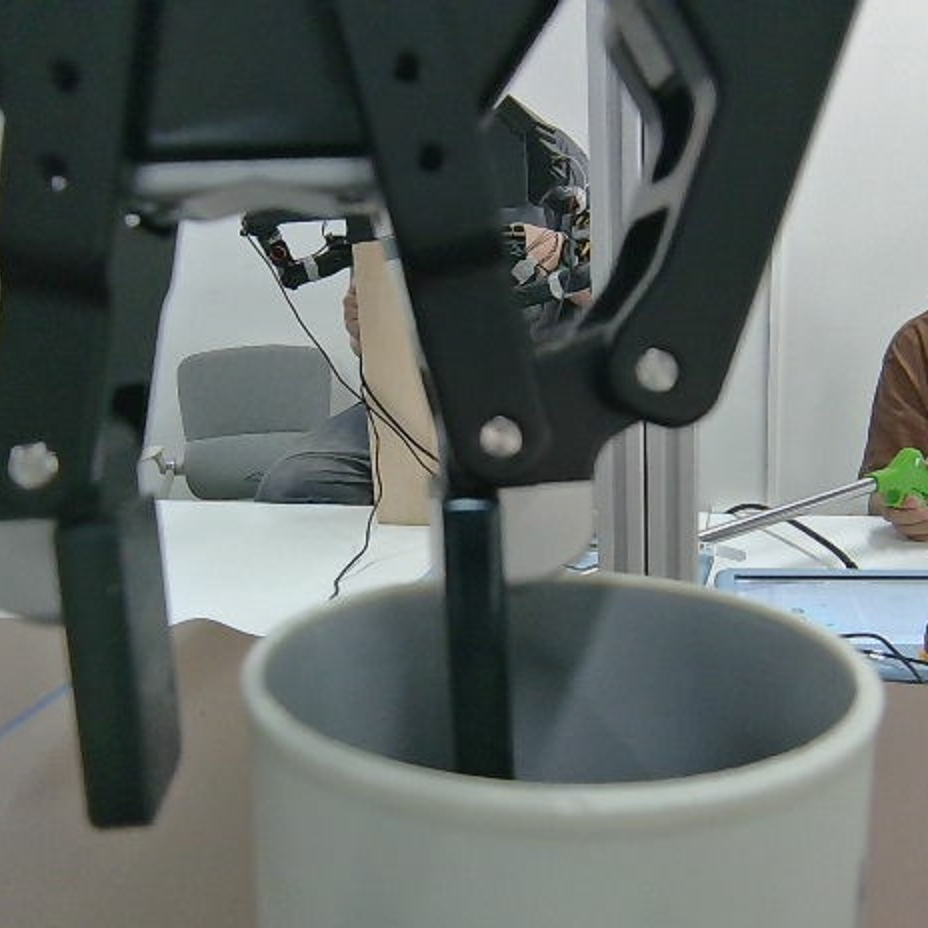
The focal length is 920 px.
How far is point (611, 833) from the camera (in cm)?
8.7
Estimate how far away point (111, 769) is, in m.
0.12
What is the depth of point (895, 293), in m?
2.27
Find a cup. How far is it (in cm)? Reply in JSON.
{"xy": [687, 801], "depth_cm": 8.8}
